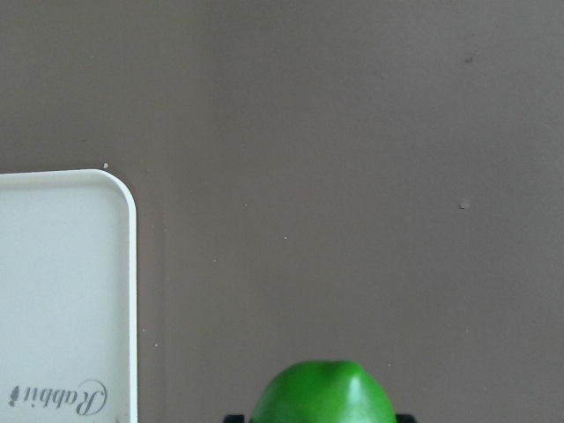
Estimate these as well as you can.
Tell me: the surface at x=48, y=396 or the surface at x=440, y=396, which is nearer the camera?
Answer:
The surface at x=440, y=396.
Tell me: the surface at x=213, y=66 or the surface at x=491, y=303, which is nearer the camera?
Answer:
The surface at x=491, y=303.
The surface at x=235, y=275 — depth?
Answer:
289 mm.
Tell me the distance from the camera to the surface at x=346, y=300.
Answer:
272 mm.
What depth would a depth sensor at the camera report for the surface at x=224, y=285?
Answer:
290 mm.
